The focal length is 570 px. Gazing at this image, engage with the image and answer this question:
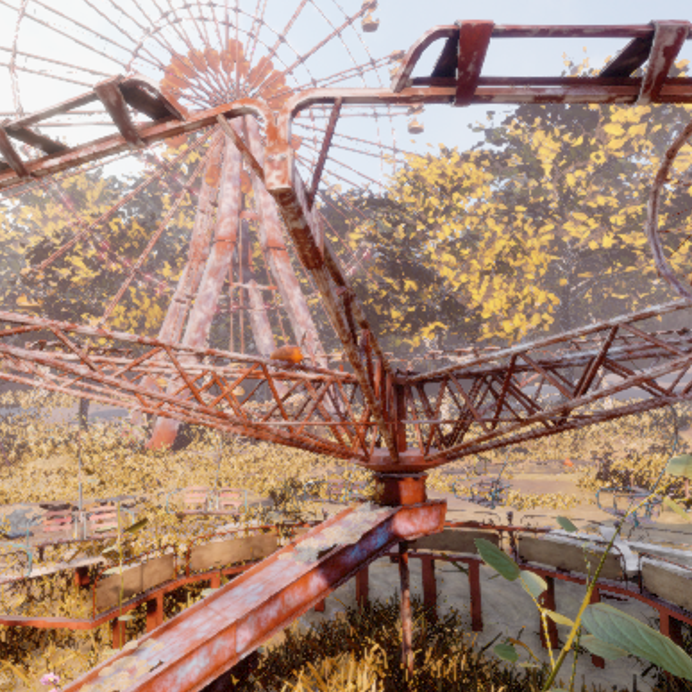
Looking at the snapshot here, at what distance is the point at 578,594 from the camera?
1046 cm

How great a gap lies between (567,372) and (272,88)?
3530 centimetres

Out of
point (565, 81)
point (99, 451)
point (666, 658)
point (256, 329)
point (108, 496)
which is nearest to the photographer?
point (565, 81)

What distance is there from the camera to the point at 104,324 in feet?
126

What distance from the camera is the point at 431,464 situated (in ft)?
18.9

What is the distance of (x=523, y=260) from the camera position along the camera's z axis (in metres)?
36.9

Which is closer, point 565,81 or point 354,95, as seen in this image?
point 354,95

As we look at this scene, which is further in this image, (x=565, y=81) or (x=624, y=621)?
(x=624, y=621)

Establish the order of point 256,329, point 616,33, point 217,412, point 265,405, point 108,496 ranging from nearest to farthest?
point 616,33 → point 217,412 → point 108,496 → point 265,405 → point 256,329

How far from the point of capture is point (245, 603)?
15.7 feet

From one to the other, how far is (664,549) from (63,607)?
9281mm

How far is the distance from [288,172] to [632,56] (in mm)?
1025

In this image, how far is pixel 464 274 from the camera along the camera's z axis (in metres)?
35.9

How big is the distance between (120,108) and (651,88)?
1.46 metres

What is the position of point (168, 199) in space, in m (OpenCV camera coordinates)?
(-23.82, -19.55, 74.09)

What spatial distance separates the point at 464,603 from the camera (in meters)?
9.95

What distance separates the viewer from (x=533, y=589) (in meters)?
3.64

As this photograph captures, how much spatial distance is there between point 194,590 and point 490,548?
6732 mm

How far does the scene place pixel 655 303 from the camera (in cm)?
7075

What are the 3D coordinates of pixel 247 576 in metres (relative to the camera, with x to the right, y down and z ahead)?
(-0.93, 2.12, 5.22)

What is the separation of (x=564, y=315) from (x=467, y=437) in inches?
797

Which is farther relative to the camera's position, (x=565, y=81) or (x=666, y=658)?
(x=666, y=658)

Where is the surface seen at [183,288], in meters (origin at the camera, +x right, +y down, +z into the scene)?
(-13.04, -4.56, 44.21)
